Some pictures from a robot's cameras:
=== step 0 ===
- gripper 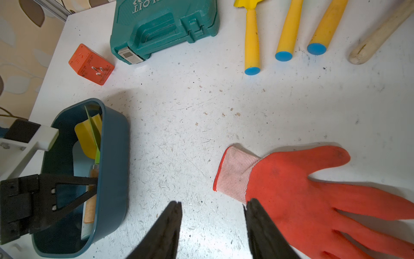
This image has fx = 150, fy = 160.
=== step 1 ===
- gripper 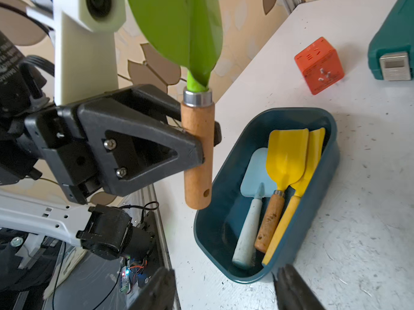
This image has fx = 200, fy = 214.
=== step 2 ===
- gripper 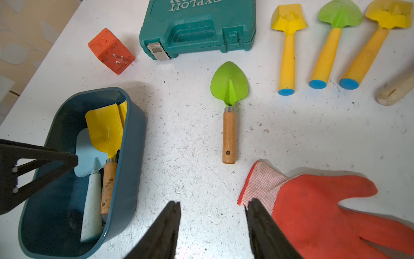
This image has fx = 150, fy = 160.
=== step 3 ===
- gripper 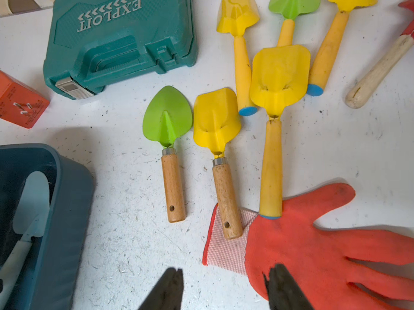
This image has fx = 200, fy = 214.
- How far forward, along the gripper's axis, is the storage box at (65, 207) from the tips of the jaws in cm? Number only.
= 13.8
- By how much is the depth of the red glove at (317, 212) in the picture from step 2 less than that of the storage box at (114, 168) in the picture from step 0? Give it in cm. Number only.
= 7.4
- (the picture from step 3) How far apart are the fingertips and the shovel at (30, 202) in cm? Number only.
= 36.2
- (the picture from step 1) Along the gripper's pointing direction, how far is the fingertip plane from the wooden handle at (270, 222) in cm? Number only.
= 16.1
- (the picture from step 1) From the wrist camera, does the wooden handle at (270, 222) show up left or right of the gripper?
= right
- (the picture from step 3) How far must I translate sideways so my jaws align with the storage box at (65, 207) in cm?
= left: 19.5
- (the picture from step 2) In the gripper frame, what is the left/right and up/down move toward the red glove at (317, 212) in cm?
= right: 13.9; down: 9.0
